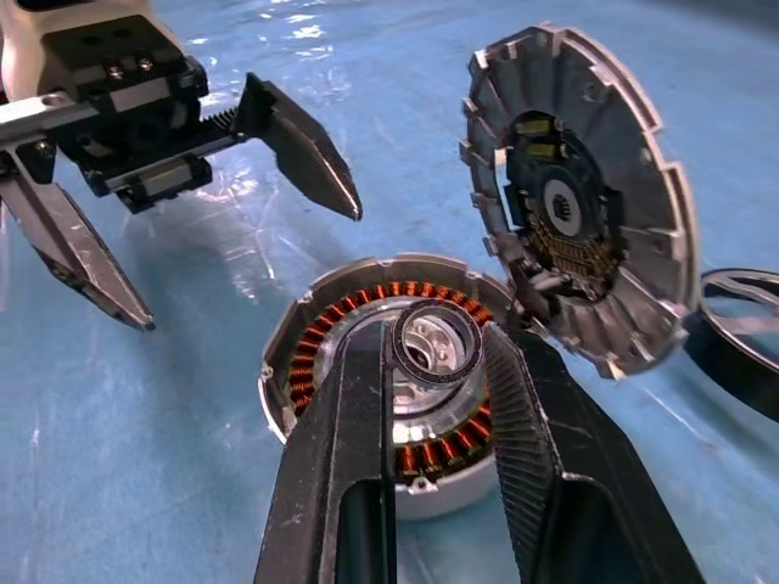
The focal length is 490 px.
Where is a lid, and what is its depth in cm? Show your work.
Position in the image: (588, 215)
Opposite edges: (510, 37), (652, 365)
Size in pixels = √((652 − 510)² + (365 − 37)²) = 357 px
Real size ≈ 8.0 cm
Distance from the camera = focal length × real size / size in pixels = 490 × 8.0 / 357 = 11.0 cm
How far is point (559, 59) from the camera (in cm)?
9.8
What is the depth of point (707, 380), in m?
0.176
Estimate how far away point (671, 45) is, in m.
0.389
